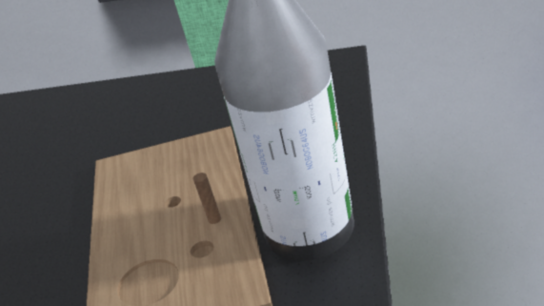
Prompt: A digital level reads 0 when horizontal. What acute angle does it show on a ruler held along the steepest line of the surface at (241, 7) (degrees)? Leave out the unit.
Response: 64

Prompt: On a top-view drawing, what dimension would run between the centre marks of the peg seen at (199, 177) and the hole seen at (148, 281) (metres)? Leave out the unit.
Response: 0.070

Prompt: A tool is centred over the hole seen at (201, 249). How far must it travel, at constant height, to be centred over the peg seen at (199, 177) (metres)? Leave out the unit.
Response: 0.031

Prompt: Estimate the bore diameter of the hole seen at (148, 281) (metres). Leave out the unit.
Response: 0.044

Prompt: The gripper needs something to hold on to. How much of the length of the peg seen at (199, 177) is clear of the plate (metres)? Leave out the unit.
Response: 0.041

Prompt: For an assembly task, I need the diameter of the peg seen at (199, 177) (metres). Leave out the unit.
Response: 0.010

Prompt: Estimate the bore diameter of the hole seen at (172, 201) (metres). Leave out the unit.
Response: 0.013

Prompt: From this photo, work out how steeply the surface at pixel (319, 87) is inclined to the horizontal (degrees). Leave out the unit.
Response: 90

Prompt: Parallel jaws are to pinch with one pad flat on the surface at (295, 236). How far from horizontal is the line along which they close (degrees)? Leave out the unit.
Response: 0

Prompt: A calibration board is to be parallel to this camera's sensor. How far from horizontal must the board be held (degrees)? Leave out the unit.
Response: 55

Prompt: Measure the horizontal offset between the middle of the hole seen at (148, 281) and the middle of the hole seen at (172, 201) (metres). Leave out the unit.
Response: 0.084

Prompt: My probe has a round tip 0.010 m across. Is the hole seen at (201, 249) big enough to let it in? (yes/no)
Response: yes

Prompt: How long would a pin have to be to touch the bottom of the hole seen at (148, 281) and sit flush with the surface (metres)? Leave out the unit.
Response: 0.003

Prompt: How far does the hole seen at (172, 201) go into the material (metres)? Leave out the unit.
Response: 0.009

